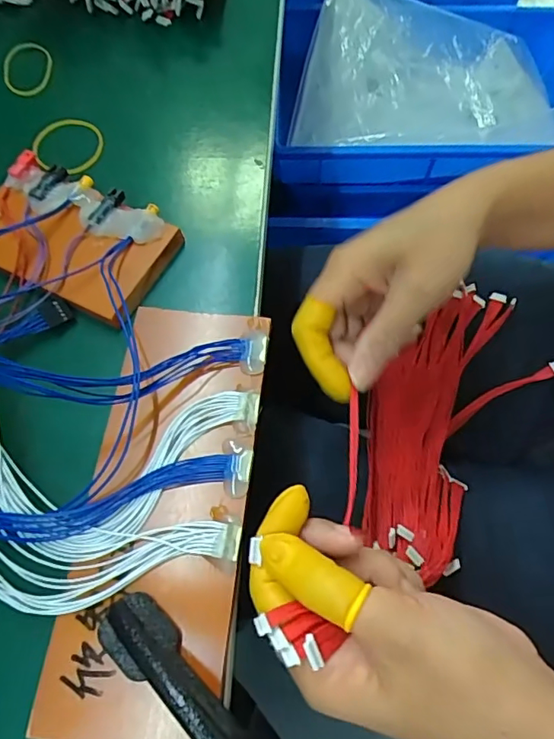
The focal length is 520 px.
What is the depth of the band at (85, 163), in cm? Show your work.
Endpoints: (31, 146), (104, 146)
Actual span ≈ 5.0 cm
Span in pixels = 104 - 31 = 73 px
Distance from the camera = focal length · actual span / span in pixels = 520 · 5.0 / 73 = 35.6 cm
